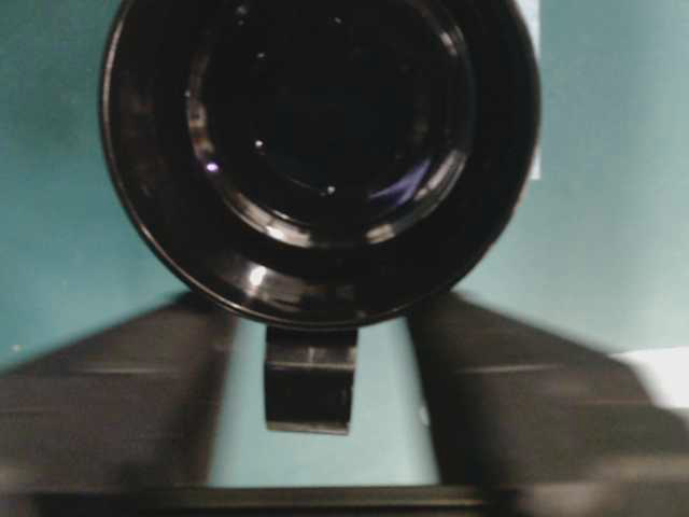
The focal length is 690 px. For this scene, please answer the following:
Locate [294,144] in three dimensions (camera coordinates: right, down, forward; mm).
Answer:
(-9, -26, 164)

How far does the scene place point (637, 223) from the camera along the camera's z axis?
17.7cm

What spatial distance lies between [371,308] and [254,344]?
0.252 feet

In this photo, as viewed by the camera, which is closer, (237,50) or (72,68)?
(237,50)

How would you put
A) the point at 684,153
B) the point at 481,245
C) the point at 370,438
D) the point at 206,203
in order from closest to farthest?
1. the point at 481,245
2. the point at 206,203
3. the point at 684,153
4. the point at 370,438

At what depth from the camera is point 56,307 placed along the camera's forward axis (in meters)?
0.19

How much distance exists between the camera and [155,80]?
0.431 feet

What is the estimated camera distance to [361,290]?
0.431ft

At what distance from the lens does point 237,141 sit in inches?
6.31

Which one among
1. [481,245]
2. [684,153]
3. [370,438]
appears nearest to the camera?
[481,245]

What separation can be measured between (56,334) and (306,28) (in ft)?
0.36

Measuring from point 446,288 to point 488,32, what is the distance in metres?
0.05

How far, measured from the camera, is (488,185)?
127 mm

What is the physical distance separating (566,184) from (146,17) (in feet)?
0.36

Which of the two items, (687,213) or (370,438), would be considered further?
(370,438)

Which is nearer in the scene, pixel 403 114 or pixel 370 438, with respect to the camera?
pixel 403 114

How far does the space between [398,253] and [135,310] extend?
0.09m

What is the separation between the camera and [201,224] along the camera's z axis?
13.9cm

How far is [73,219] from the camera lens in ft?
0.61

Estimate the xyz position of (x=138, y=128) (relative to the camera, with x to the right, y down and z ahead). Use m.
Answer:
(-0.036, -0.023, 0.126)

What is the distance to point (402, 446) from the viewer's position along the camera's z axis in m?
0.20

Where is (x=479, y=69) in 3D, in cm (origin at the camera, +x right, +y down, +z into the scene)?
(2.9, -3.6, 13.5)

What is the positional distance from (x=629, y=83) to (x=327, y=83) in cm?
7.5
